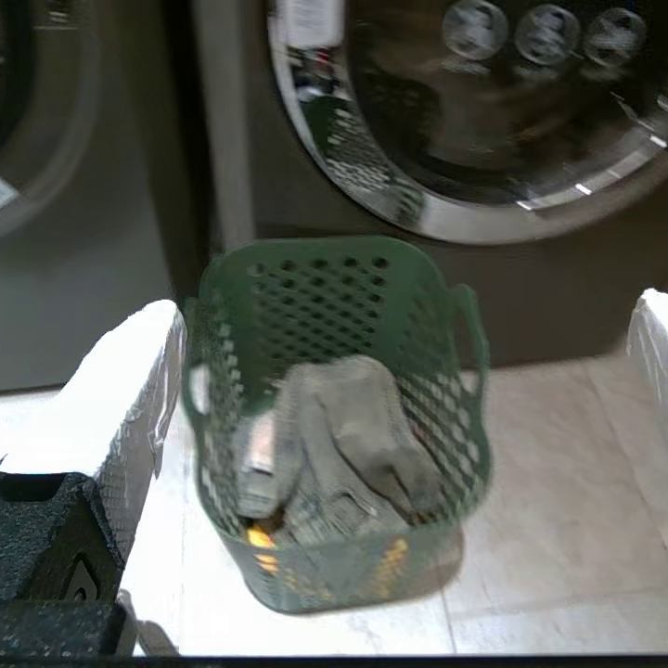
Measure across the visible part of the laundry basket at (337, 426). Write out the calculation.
Real size ≈ 45.3 cm
Opposite edges: (329, 239), (345, 606)
Size in the image = √((345 - 329)² + (606 - 239)²) = 367 px
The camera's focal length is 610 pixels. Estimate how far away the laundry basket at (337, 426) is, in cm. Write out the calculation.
Distance = focal length · real size / size in the image = 610 · 45.3 / 367 = 75.3 cm
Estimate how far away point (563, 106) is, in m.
0.677
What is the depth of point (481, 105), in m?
0.662
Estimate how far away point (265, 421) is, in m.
0.785
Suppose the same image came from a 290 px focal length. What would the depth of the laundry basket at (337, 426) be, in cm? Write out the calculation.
Distance = focal length · real size / size in the image = 290 · 45.3 / 367 = 35.8 cm
